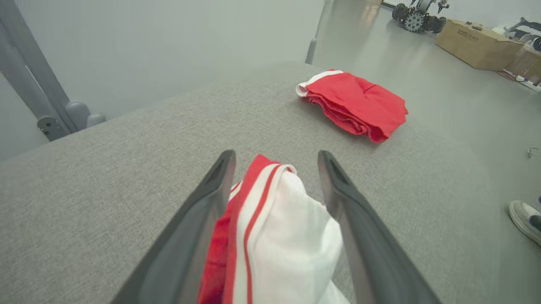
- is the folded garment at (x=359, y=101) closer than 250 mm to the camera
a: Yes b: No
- b
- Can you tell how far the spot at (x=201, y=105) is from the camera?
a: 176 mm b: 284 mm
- b
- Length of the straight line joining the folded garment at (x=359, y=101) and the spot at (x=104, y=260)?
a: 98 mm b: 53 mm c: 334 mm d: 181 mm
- c
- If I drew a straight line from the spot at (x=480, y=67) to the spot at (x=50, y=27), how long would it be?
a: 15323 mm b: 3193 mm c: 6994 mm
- b
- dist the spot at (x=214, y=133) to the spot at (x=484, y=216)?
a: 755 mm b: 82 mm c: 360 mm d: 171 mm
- c
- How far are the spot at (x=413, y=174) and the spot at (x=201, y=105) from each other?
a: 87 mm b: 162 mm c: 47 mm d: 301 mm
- d
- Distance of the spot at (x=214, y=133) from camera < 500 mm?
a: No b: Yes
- b
